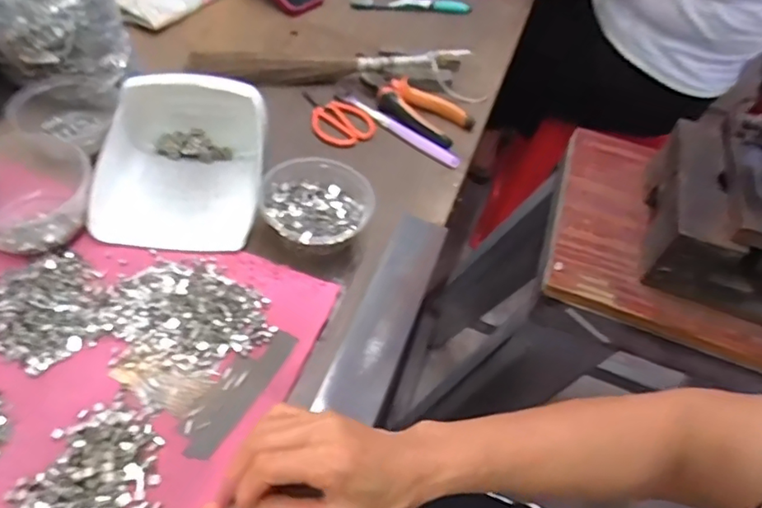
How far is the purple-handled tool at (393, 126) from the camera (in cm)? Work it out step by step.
Edges: (340, 96), (458, 165)
Actual size across the line of sight: about 16.3 cm
Size in pixels = sqrt((458 - 340)^2 + (165 - 96)^2) = 137 px
Focal length: about 570 px
Depth = focal length * actual size / size in pixels = 570 * 16.3 / 137 = 67.8 cm
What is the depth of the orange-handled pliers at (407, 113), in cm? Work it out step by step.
Edges: (365, 73), (466, 130)
Actual size across the line of sight: about 14.4 cm
Size in pixels = sqrt((466 - 365)^2 + (130 - 73)^2) = 116 px
Depth = focal length * actual size / size in pixels = 570 * 14.4 / 116 = 70.8 cm
